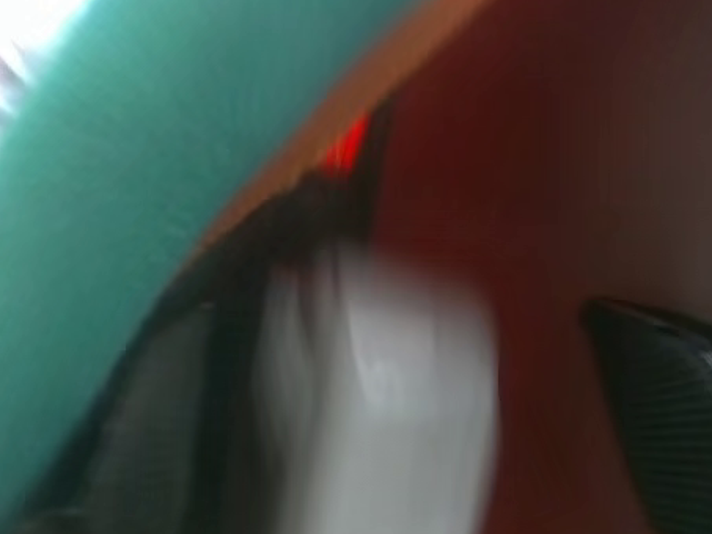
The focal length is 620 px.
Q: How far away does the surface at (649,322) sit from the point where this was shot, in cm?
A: It's roughly 8.1 cm from the lens.
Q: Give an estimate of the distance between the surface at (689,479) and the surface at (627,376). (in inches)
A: About 0.6 in, straight-line.
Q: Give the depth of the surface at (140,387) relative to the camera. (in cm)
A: It's 6.2 cm away.
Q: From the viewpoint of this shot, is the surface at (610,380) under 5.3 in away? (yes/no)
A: yes
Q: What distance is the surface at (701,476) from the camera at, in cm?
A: I'd say 6.9 cm.
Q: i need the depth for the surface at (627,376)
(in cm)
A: The camera is 8.3 cm from the surface at (627,376).
